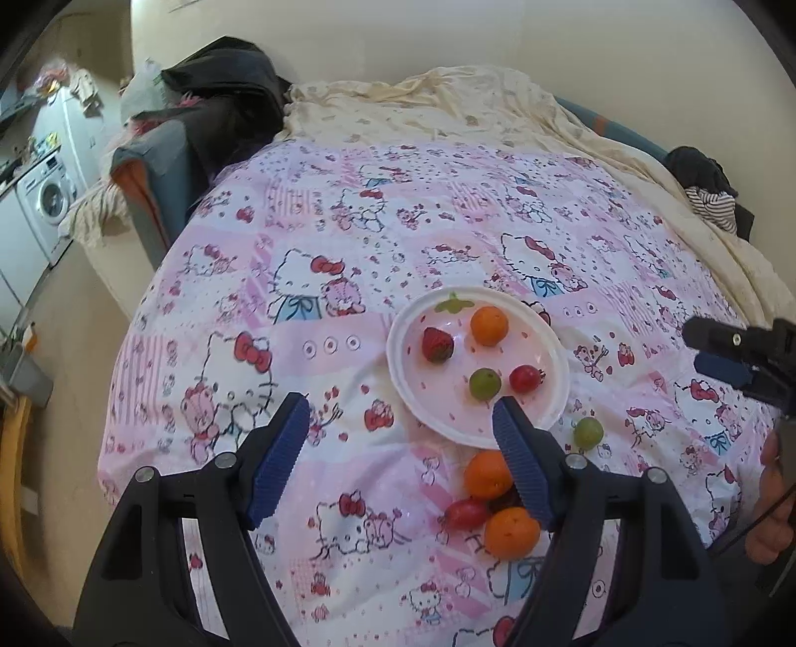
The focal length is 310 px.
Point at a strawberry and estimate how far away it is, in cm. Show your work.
Position in the image: (438, 344)
Edge pixels: (437, 329), (437, 363)
Span in the image = 363 - 329 = 34 px
Physical span ≈ 3.5 cm
Depth = focal length × physical span / span in the image = 310 × 3.5 / 34 = 31.9 cm
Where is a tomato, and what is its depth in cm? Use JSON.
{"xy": [468, 513], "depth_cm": 20.1}
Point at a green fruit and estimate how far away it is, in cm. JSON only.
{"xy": [590, 432], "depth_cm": 24.4}
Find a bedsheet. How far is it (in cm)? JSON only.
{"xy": [277, 293], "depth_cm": 33.4}
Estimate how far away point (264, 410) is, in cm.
25.6
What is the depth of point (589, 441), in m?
0.241
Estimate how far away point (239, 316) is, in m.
0.293
